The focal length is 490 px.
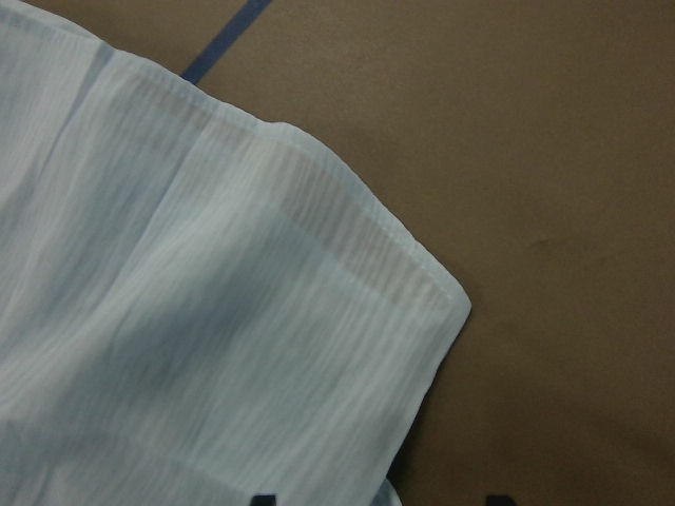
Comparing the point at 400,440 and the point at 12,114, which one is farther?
the point at 12,114

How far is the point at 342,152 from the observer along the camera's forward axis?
20.1 centimetres

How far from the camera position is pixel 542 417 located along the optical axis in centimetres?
16.3

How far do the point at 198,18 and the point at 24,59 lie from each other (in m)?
0.094

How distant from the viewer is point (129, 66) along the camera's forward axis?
220 millimetres

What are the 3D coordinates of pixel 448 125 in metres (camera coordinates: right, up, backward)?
(0.043, 0.049, -0.191)

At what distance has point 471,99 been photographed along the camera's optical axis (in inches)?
7.50

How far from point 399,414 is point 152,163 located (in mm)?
148

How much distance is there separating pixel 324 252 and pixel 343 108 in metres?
0.062

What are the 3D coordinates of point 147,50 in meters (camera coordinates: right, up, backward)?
(-0.092, 0.097, -0.235)

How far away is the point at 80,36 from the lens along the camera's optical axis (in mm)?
239

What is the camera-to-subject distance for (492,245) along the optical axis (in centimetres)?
17.8

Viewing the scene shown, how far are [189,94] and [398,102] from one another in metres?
0.094

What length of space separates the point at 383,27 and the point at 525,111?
70mm

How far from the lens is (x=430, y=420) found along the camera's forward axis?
6.77 inches

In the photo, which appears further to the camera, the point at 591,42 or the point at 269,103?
the point at 269,103

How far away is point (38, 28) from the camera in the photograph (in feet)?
0.807

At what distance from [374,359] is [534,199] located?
82 millimetres

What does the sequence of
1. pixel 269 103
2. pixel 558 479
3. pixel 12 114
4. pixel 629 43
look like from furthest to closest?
pixel 12 114, pixel 269 103, pixel 629 43, pixel 558 479

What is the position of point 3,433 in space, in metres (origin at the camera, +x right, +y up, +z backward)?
(-0.143, -0.078, -0.207)

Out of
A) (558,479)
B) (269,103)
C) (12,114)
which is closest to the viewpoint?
(558,479)

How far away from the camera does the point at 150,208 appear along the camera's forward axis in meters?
0.213

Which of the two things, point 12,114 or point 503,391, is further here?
point 12,114
